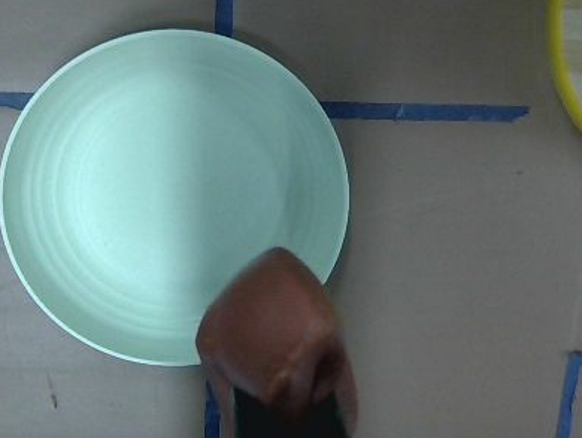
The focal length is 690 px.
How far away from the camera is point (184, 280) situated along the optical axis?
0.425m

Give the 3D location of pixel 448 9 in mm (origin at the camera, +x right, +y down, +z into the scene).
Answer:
(91, -121, 405)

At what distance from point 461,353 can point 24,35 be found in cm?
33.8

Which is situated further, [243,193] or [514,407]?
[514,407]

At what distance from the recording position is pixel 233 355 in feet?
0.520

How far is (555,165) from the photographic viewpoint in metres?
0.442

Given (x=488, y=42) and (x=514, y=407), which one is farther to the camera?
(x=514, y=407)

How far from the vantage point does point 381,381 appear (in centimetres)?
47.0

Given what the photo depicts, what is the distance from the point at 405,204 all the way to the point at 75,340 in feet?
0.733

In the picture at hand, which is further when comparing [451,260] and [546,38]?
[451,260]

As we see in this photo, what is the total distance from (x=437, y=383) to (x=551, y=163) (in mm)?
160

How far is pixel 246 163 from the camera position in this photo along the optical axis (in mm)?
409

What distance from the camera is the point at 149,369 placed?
0.446 m

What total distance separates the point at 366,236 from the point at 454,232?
0.056 m

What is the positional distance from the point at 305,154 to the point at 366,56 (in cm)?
6.8

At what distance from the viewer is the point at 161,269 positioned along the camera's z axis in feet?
1.382

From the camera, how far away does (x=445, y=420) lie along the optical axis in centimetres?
48.5

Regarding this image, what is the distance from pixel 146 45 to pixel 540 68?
23.3cm

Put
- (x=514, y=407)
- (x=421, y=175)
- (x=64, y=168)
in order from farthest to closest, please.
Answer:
(x=514, y=407) > (x=421, y=175) > (x=64, y=168)

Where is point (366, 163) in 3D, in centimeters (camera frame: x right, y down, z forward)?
(4.5, -3.4, 42.5)

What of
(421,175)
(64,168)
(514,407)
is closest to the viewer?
(64,168)

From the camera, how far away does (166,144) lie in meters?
0.400

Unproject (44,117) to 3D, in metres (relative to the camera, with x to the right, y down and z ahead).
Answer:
(-0.137, -0.056, 0.373)
